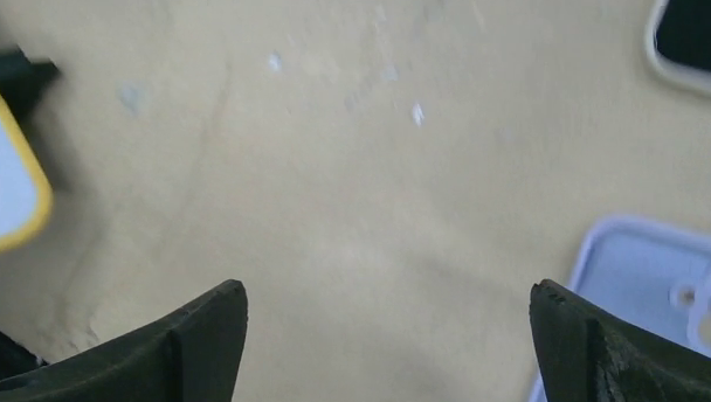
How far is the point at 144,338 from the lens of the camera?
0.101 metres

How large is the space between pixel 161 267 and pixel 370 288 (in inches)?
4.67

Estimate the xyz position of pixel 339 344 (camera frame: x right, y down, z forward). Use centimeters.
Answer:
(-0.7, 7.0, 24.6)

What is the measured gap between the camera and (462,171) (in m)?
0.213

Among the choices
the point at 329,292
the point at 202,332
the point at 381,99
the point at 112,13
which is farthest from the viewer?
the point at 112,13

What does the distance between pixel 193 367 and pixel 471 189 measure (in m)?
0.139

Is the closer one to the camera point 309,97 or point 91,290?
point 309,97

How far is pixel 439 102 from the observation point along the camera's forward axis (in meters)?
0.213

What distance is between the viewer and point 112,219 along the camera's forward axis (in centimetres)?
28.7

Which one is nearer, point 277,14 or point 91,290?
point 277,14

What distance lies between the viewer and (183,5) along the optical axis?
25.2 centimetres

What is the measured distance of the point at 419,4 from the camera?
0.211 meters

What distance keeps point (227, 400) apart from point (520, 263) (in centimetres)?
13.2

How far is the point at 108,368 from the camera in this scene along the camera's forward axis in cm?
8.5

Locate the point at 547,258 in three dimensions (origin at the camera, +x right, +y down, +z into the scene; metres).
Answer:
(0.080, 0.024, 0.205)

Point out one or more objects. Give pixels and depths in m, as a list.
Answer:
- phone case (637, 289): 0.193 m
- small black clip (6, 74): 0.261 m

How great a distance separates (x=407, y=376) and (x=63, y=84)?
235 mm

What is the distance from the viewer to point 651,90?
18.4cm
